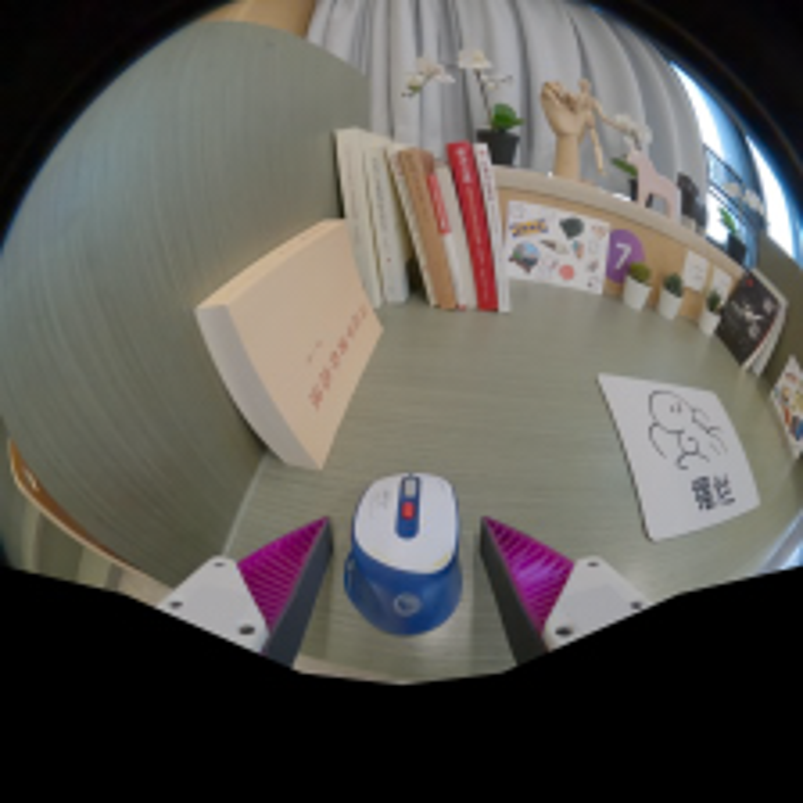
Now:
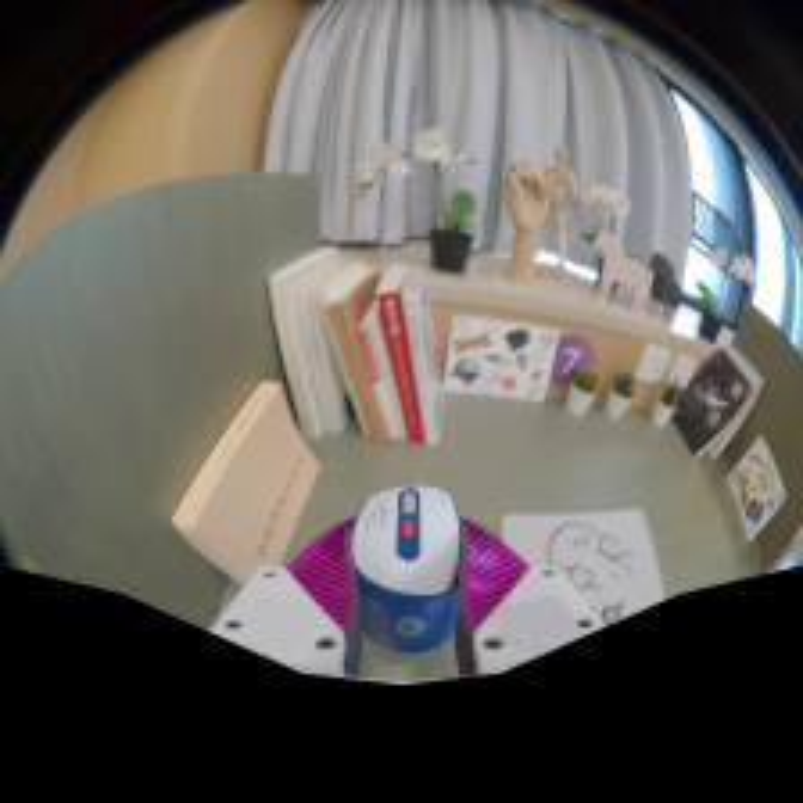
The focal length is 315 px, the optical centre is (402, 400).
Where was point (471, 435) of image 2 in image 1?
[542, 310]
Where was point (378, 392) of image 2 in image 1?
[448, 245]
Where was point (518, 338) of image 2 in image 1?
[572, 227]
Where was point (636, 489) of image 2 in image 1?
[704, 376]
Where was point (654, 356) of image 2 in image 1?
[694, 264]
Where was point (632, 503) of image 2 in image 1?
[706, 387]
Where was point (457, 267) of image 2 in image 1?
[506, 161]
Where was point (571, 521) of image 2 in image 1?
[662, 389]
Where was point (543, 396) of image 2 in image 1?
[600, 289]
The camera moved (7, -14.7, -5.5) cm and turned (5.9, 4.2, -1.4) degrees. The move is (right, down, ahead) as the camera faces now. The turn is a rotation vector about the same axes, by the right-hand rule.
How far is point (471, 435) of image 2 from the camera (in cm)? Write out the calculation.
In image 1: (542, 310)
Lens distortion: too large to triangulate
Estimated depth ≈ 51.8 cm
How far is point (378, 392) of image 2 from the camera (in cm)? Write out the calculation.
In image 1: (448, 245)
Lens distortion: too large to triangulate
Estimated depth ≈ 44.6 cm
